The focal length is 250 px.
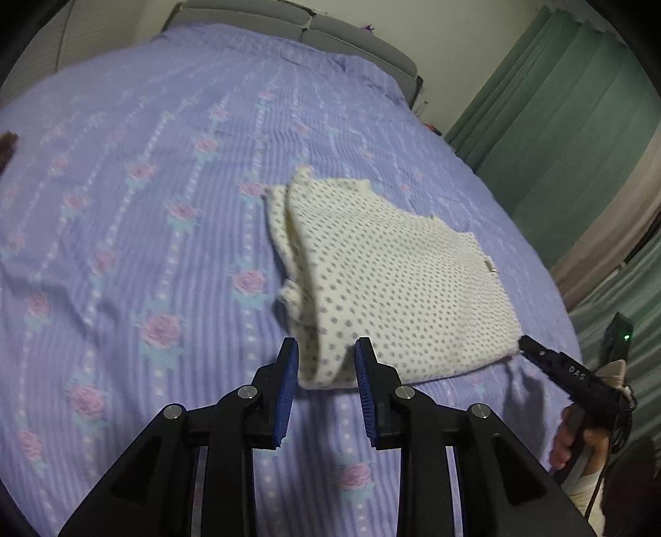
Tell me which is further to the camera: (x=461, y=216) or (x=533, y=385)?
(x=461, y=216)

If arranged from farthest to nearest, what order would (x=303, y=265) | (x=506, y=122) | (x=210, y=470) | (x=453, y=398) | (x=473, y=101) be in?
(x=473, y=101) > (x=506, y=122) > (x=453, y=398) > (x=303, y=265) > (x=210, y=470)

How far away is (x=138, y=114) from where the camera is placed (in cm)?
17.6

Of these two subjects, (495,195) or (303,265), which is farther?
(495,195)

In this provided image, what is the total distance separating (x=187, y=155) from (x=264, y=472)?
9.41 inches

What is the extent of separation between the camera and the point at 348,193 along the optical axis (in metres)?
0.236

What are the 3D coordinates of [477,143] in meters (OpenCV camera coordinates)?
(1.207, -1.103, 1.550)

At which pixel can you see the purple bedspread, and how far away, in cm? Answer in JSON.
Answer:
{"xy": [145, 207], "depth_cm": 14.0}

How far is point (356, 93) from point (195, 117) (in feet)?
2.280

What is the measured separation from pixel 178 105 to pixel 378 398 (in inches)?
13.51

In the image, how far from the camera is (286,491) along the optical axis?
0.099m

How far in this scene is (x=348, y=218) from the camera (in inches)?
8.10

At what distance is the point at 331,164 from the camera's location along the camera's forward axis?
0.848ft

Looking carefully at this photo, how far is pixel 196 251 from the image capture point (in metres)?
0.145

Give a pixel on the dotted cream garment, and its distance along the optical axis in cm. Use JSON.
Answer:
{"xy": [397, 281], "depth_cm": 18.3}

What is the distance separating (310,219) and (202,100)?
248mm

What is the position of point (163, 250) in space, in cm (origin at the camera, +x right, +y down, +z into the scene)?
(-10.1, -1.9, 13.4)

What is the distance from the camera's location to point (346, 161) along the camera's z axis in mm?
282

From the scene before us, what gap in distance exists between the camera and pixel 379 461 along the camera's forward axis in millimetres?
126
